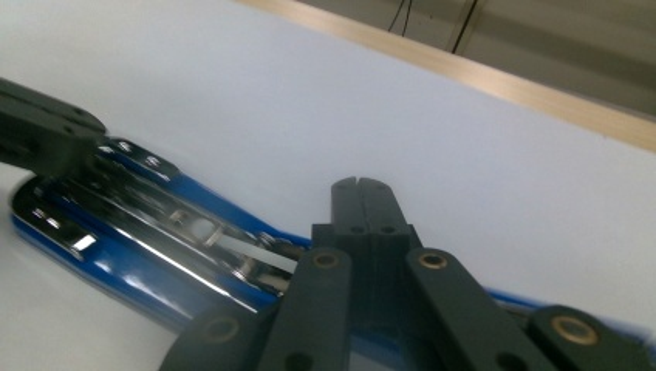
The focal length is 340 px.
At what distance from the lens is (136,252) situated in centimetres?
12.5

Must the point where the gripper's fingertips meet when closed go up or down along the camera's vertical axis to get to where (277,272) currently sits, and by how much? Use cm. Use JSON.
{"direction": "down", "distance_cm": 1.9}

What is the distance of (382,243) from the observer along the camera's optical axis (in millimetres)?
75

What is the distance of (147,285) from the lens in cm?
12.0

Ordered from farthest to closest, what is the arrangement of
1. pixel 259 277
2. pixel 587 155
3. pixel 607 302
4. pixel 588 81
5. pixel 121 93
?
pixel 588 81
pixel 587 155
pixel 121 93
pixel 607 302
pixel 259 277

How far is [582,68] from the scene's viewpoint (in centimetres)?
116.6

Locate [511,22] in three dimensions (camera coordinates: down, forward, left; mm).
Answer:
(-569, 1165, -642)

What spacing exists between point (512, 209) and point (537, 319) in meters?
0.152

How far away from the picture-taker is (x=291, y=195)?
172mm

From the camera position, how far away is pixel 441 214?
178 millimetres

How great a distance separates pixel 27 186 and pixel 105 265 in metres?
0.050

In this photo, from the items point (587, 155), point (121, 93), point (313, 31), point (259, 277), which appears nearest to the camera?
point (259, 277)

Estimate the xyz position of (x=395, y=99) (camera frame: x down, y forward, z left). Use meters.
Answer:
(-0.062, 0.244, -0.049)

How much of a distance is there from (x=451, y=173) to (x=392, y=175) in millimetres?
37

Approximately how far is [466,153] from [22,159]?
0.717ft

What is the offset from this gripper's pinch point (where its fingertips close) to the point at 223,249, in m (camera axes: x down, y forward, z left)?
(0.016, 0.002, 0.044)

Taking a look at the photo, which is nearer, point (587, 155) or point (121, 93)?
point (121, 93)

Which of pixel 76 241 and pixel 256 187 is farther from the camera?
pixel 256 187

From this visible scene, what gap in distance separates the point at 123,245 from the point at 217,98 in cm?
12.1

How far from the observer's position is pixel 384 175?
0.627 ft

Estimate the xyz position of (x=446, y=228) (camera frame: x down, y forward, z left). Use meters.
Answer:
(0.022, 0.172, -0.061)

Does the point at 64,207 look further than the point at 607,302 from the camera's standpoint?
No

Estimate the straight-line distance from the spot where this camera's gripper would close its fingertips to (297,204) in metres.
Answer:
0.061

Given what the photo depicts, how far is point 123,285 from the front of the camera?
12.0 centimetres

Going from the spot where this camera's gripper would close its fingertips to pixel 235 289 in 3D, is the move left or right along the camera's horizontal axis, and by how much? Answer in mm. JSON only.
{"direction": "left", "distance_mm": 38}

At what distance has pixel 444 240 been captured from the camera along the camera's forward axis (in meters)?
0.166

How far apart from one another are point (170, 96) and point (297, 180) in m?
0.104
